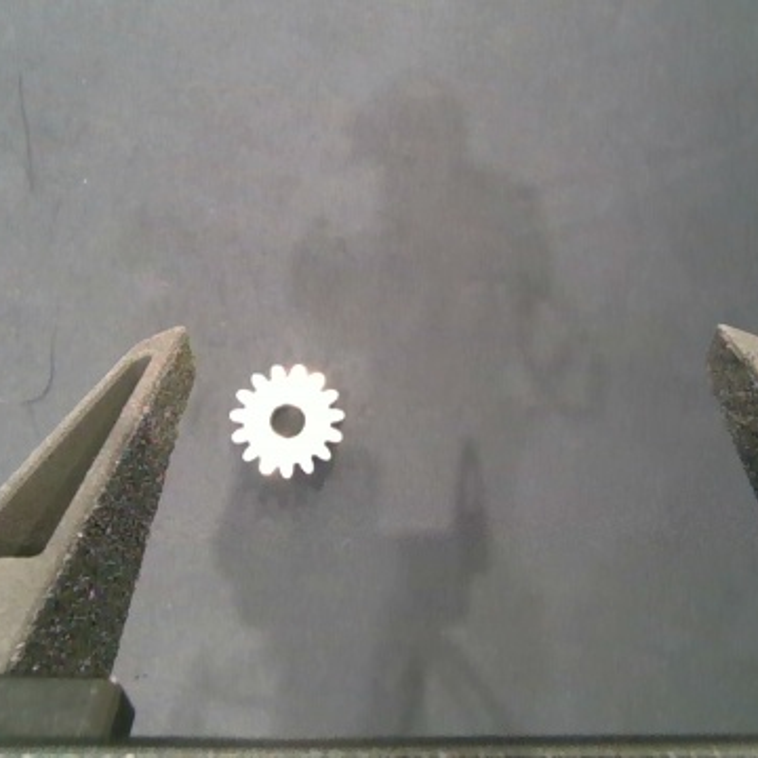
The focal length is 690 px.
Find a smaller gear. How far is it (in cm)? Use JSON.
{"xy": [285, 413], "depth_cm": 31.2}
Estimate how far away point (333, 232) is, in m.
0.35
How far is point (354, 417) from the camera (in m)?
0.34
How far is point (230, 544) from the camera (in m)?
0.33
